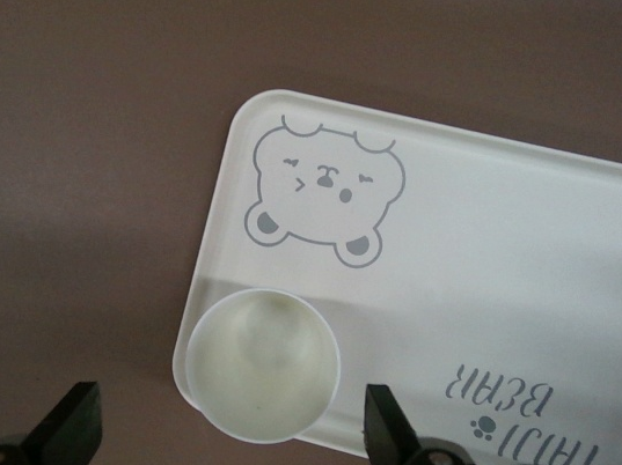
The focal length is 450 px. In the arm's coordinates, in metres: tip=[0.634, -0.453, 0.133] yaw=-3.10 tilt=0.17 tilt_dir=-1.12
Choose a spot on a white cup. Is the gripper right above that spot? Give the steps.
White cup: pixel (263, 352)
Spot straight below the gripper: (260, 344)
Offset right in the image ≈ 0.002 m
Offset up in the image ≈ -0.005 m
Image right, in the arm's axes = (cos(yaw), sin(yaw)) = (cos(-3.10), sin(-3.10)) = (-0.999, -0.042)
Image up, in the arm's axes = (-sin(yaw), cos(yaw)) = (0.042, -0.999)
Move = offset right × image right + offset up × image up = 0.002 × (-0.999, -0.042) + (-0.005) × (0.042, -0.999) = (-0.002, 0.005) m
New position = tip + move = (0.634, -0.453) + (-0.002, 0.005) = (0.632, -0.448) m
Length of the move = √((-0.002)² + 0.005²) = 0.005 m
Lined up (within 0.02 m)? 0.005 < 0.02, so yes
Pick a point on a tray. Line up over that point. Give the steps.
Tray: pixel (459, 256)
Spot straight below the gripper: (260, 344)
Offset right in the image ≈ 0.133 m
Offset up in the image ≈ 0.056 m
Image right, in the arm's axes = (cos(yaw), sin(yaw)) = (cos(-3.10), sin(-3.10)) = (-0.999, -0.042)
Image up, in the arm's axes = (-sin(yaw), cos(yaw)) = (0.042, -0.999)
Move = offset right × image right + offset up × image up = 0.133 × (-0.999, -0.042) + 0.056 × (0.042, -0.999) = (-0.131, -0.062) m
New position = tip + move = (0.634, -0.453) + (-0.131, -0.062) = (0.503, -0.515) m
Length of the move = √((-0.131)² + (-0.062)²) = 0.145 m
Lined up already (within 0.02 m)? 0.145 ≥ 0.02, so no
